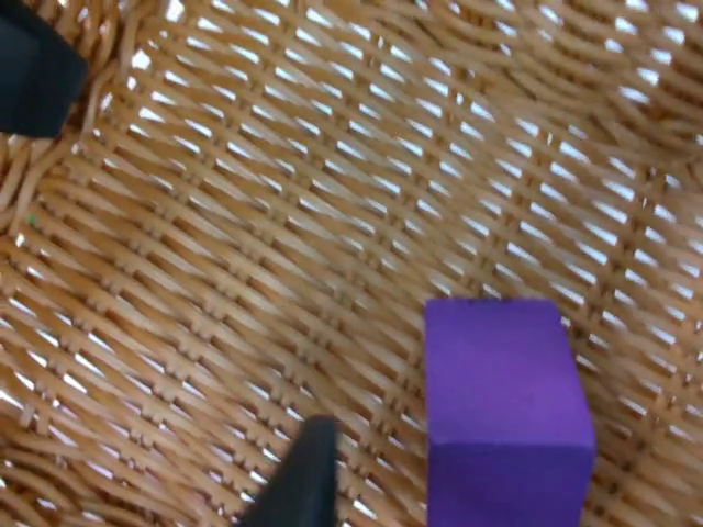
**Camera-to-point at (x=255, y=478) range? Round it. Say it as you would aloud.**
seventeen centimetres

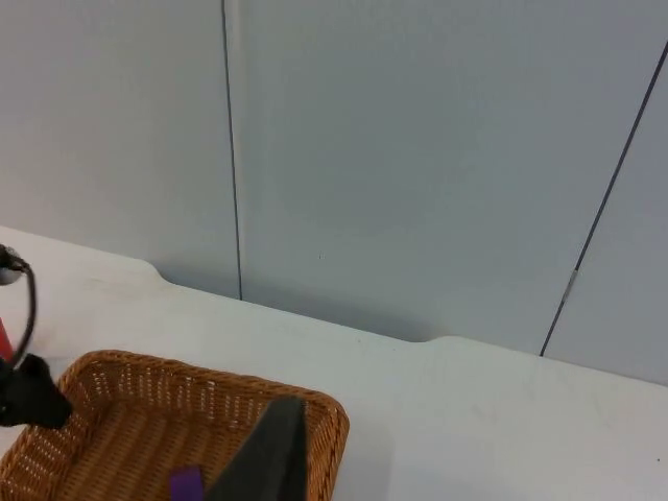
**Camera-to-grey partition wall at (x=418, y=157) range? Round it. Say it as you would aloud.**
sixty-six centimetres

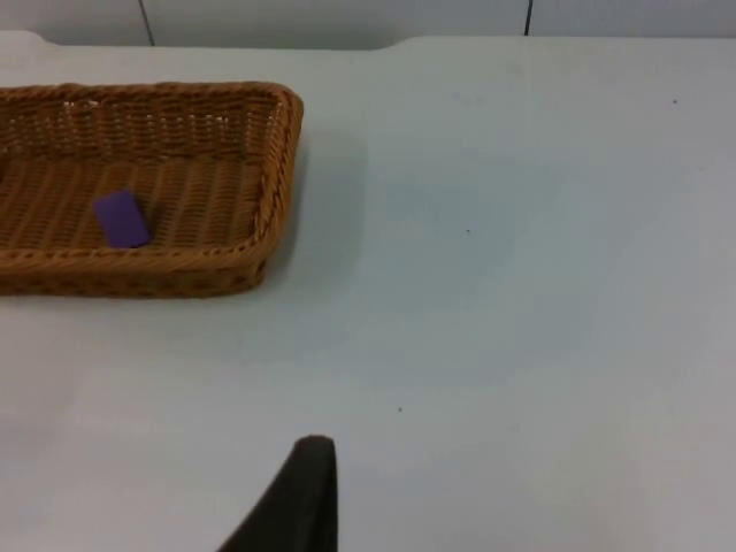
**Camera-to-basket at (x=281, y=173) range? Round it. Say it as you would aloud.**
fifty centimetres

